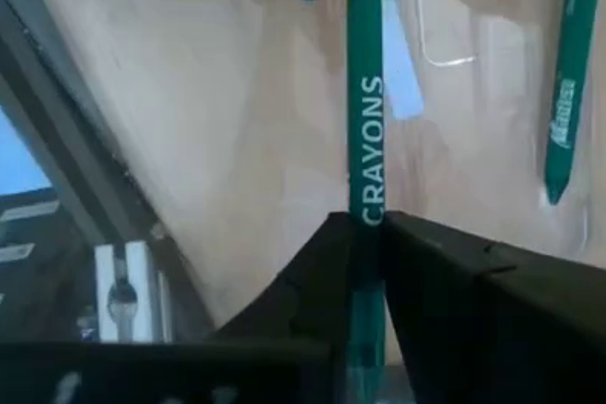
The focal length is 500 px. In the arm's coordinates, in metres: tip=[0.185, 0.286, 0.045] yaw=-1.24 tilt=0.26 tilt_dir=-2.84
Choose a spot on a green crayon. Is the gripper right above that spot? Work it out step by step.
Green crayon: pixel (364, 105)
Spot straight below the gripper: (375, 233)
Error right in the image ≈ -0.003 m
Error up in the image ≈ 0.028 m
Image right, in the arm's axes = (cos(yaw), sin(yaw)) = (cos(-1.24), sin(-1.24)) = (0.325, -0.946)
Image up, in the arm's axes = (-sin(yaw), cos(yaw)) = (0.946, 0.325)
Move = error right × image right + error up × image up = -0.003 × (0.325, -0.946) + 0.028 × (0.946, 0.325) = (0.026, 0.012) m
New position = tip + move = (0.185, 0.286) + (0.026, 0.012) = (0.211, 0.298) m
Length of the move = √(0.026² + 0.012²) = 0.029 m
Lined up (within 0.02 m)? 0.029 ≥ 0.02, so no
